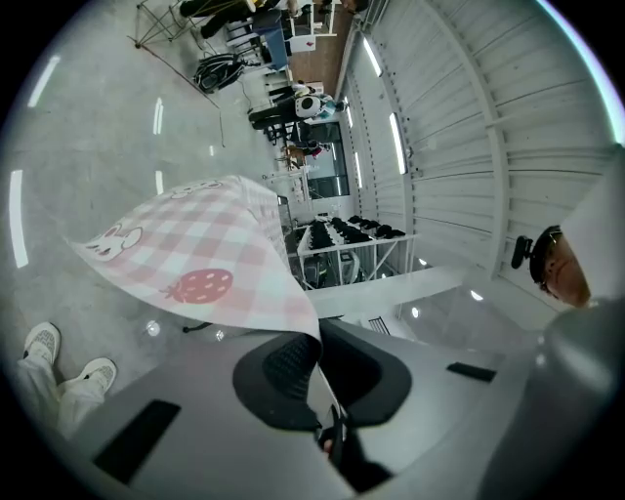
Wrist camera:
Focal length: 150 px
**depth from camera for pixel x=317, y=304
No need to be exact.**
150 cm

